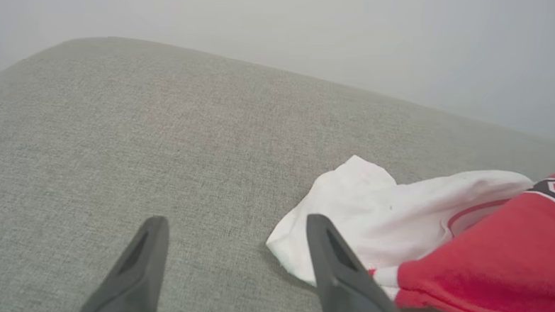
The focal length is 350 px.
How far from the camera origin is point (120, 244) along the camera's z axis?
18.3 cm

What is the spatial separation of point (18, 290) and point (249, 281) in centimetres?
11.6

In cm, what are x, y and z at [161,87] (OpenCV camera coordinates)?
(-10.9, -6.4, 31.9)

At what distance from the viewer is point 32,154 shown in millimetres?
223

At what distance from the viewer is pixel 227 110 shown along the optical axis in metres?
0.304

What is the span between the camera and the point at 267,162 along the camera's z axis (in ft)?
0.844

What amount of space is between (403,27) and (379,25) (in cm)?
3.6

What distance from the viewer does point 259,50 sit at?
1.924ft

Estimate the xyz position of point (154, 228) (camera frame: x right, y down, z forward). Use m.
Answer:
(-0.033, 0.020, 0.091)

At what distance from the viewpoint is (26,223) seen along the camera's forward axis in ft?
0.601

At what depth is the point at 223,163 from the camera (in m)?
0.247

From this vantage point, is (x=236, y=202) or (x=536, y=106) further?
(x=536, y=106)

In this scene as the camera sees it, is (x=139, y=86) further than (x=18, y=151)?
Yes

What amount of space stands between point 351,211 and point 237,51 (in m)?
0.451

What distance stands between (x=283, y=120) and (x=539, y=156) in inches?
9.48

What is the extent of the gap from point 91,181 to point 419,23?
52.1 centimetres

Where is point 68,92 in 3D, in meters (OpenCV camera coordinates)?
(-0.184, -0.056, 0.290)

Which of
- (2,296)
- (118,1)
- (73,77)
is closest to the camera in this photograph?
(2,296)

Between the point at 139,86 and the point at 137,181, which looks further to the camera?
the point at 139,86

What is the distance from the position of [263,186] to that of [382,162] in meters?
0.103

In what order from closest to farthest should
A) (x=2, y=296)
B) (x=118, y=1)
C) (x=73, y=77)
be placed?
(x=2, y=296) → (x=73, y=77) → (x=118, y=1)

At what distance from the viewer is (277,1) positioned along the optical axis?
21.34 inches

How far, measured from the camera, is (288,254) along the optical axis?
18.4cm
